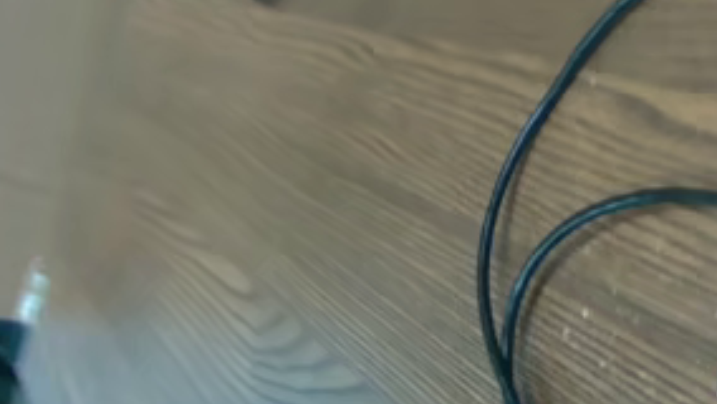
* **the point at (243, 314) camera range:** 497 mm
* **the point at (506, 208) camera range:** 330 mm
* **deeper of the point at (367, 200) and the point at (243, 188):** the point at (243, 188)
